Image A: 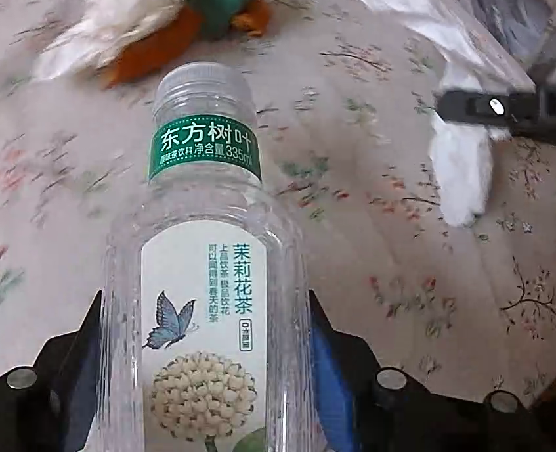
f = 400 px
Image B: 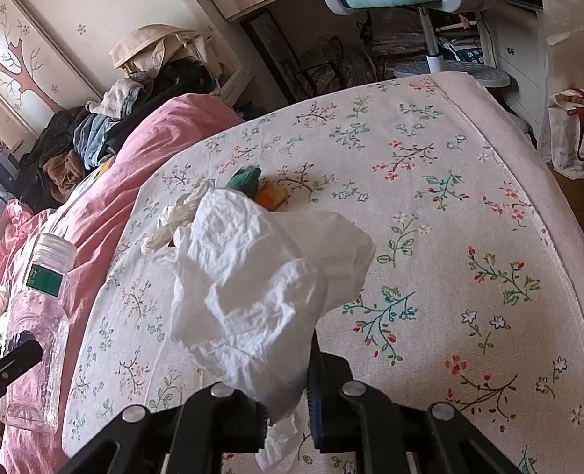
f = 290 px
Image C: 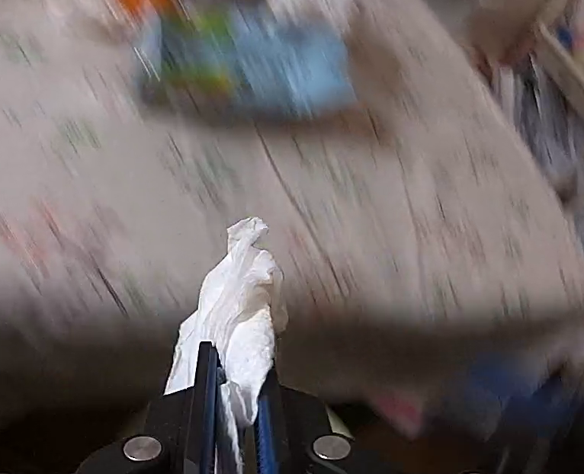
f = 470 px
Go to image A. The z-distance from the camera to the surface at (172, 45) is 22.5 cm.
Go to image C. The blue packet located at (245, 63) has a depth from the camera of 25.1 cm.
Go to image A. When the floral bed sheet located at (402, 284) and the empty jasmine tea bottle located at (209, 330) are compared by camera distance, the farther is the floral bed sheet.
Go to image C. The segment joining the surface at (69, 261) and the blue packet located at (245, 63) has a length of 14.6 cm.
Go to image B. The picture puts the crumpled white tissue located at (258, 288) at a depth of 8.6 cm.
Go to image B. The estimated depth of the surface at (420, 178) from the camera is 21.1 cm.
